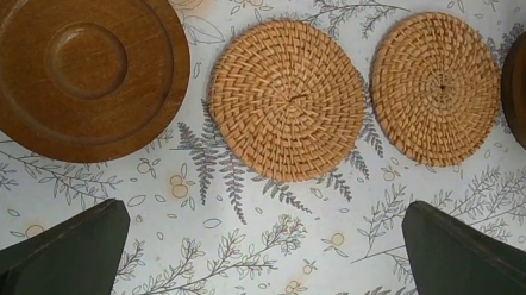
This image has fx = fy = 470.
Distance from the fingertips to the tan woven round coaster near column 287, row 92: 145 mm.
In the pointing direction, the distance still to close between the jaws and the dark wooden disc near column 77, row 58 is 113 mm.
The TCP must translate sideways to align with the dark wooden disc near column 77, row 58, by 100 mm to the left.
